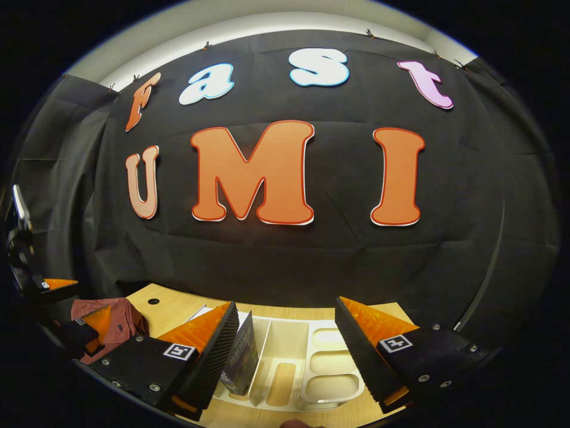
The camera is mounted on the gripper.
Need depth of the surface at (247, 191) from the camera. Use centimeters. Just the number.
49.1
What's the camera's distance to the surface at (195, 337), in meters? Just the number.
0.081
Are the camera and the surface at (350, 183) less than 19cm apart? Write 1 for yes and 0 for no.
0
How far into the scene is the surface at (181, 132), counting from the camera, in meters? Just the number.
0.507
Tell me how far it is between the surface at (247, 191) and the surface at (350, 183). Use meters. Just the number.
0.267
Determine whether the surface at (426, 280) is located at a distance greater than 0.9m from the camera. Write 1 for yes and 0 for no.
0
